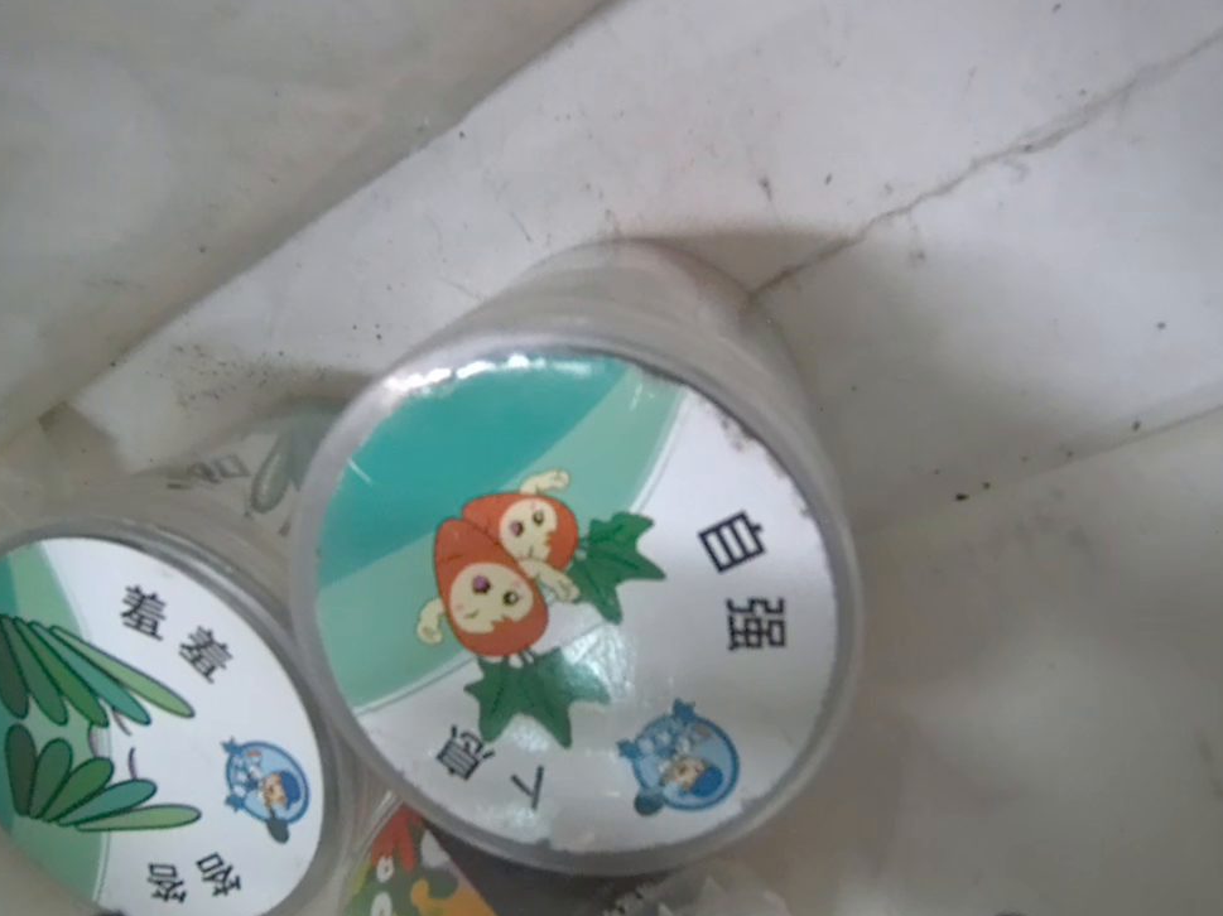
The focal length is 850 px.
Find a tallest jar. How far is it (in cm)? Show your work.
Pixel: (578, 581)
Edges: (429, 344), (756, 825)
Apparent span = √((756 − 429)² + (825 − 344)²) = 582 px
Real span ≈ 8.4 cm
Depth = focal length × real span / apparent span = 850 × 8.4 / 582 = 12.3 cm
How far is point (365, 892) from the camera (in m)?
0.15
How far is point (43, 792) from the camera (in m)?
0.16
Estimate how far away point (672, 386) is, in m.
0.11
